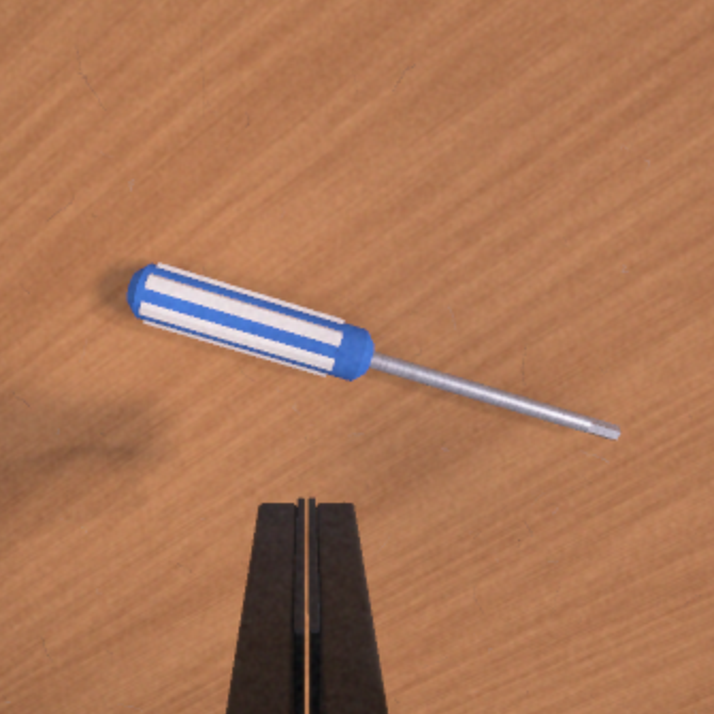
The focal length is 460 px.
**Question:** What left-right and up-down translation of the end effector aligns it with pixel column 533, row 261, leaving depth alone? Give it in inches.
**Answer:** Pointing the fingers straight at pixel column 533, row 261 calls for a shift of 2.5 in to the right and 2.1 in up.

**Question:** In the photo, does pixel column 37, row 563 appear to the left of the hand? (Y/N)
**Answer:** Y

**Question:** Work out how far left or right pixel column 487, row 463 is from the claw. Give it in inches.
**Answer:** Measured left/right from the fingertips, pixel column 487, row 463 sits 2.3 in to the right.

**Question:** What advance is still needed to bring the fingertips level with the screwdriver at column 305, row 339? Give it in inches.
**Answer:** The along-axis distance from the fingertips to the screwdriver at column 305, row 339 works out to 1.4 in.

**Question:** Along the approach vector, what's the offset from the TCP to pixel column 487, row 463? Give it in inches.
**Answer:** Pixel column 487, row 463 lies ahead of the gripper tips, along the gripper axis, by 1.9 in.

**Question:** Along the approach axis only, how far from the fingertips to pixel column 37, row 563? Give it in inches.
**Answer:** The forward distance from the fingertips along the gripper's pointing direction to pixel column 37, row 563 is 2.1 in.

